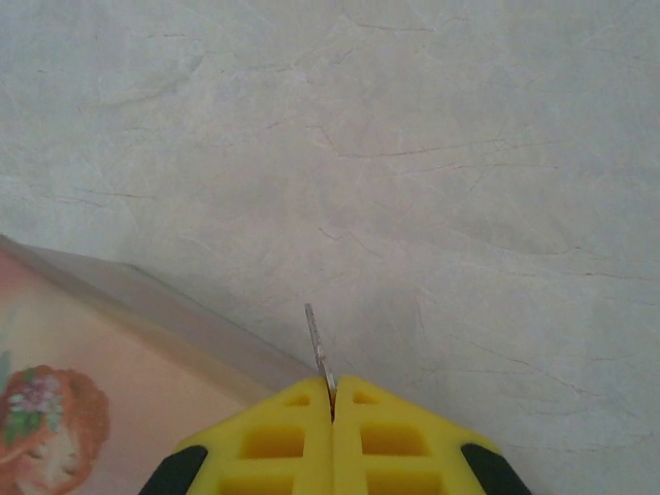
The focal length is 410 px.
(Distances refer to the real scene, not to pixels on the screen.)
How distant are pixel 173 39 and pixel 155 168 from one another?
0.07 m

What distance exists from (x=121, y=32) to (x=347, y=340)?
20.7cm

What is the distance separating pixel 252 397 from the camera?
0.324 ft

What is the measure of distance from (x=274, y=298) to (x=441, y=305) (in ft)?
0.24

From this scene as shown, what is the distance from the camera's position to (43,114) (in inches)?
8.74

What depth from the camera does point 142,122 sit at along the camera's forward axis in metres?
0.21

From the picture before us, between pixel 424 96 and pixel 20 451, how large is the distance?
0.645 feet

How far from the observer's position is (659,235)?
6.56 inches

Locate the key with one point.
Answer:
(318, 345)

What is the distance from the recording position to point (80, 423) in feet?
0.33

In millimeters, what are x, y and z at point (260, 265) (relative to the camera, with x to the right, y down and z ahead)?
(-30, 8, 190)

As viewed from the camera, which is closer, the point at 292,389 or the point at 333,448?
the point at 333,448

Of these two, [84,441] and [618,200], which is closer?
[84,441]

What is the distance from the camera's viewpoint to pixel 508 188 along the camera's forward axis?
17.9 cm

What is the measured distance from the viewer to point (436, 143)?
0.19m

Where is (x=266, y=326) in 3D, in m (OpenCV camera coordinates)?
(-0.027, 0.035, 0.185)

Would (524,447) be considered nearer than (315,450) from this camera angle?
No

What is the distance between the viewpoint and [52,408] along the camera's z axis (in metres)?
0.10
